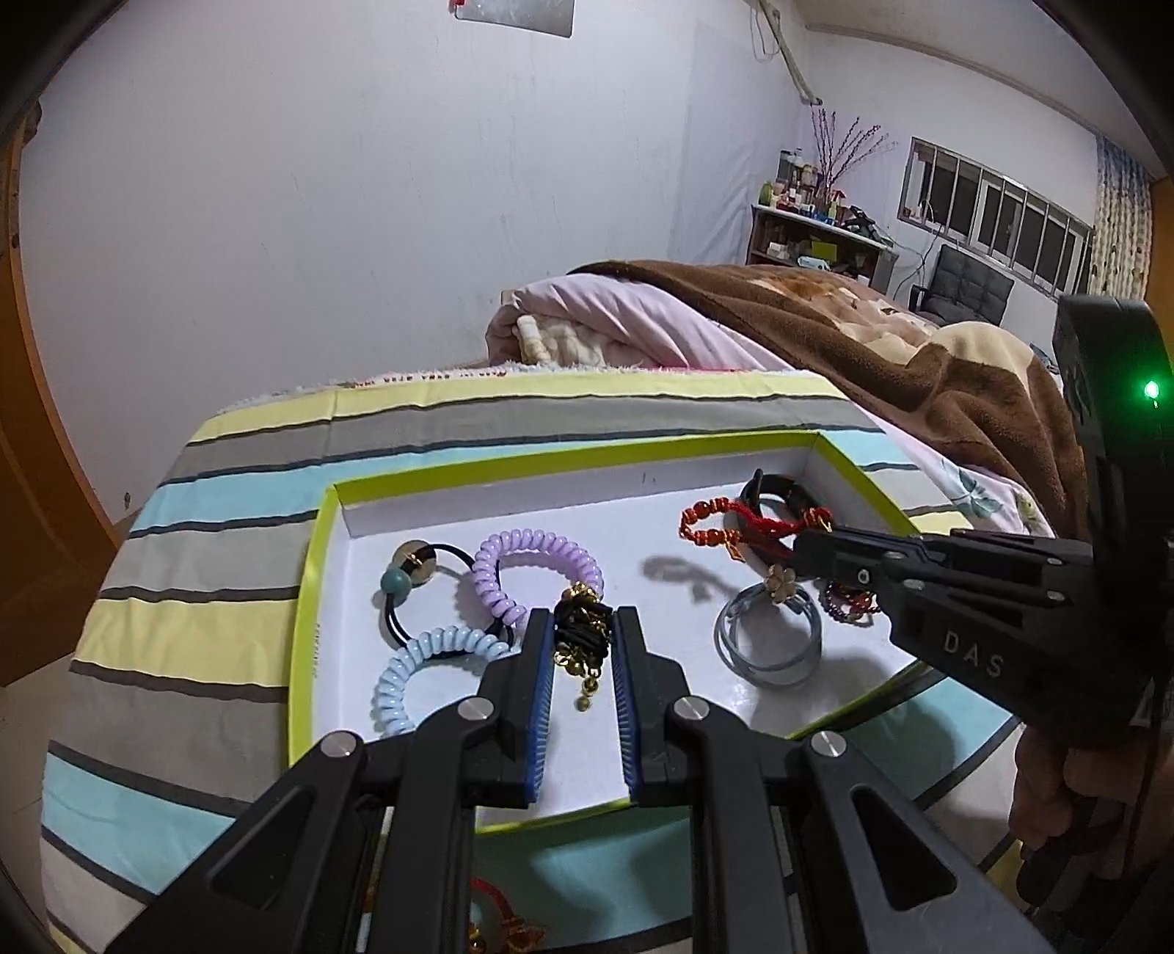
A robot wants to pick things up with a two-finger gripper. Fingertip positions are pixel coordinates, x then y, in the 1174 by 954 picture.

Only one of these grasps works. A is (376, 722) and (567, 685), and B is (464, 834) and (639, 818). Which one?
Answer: B

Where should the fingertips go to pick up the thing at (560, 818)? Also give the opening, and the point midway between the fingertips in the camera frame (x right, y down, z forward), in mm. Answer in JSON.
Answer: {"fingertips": [[543, 791], [564, 865]], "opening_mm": 26, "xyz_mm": [-8, 97, 109]}

